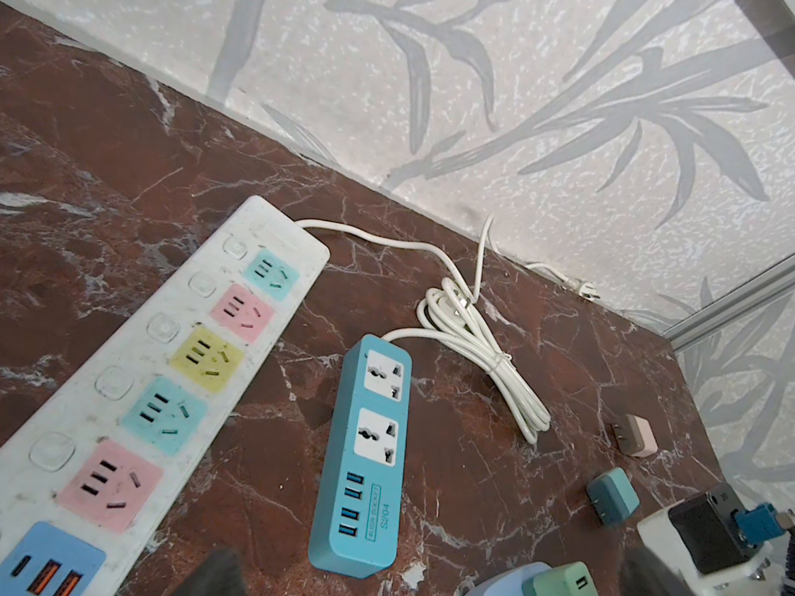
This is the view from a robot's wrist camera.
To pan the camera from the long white power strip at <4, 578> toward the blue power strip at <355, 525>, which way should it not turn, right or left? left
Suppose the gripper grabbed at its current spot and missed the blue power strip at <355, 525>; from the camera's view, was the miss to the right or left of the blue power strip at <355, 525>? right
